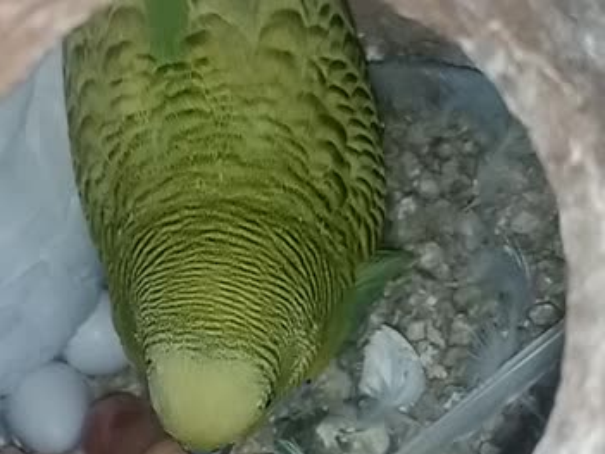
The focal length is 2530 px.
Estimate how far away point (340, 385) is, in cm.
51.9
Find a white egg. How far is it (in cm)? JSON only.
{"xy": [49, 409], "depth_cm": 50.0}
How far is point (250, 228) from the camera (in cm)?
42.6
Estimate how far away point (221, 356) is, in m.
0.412
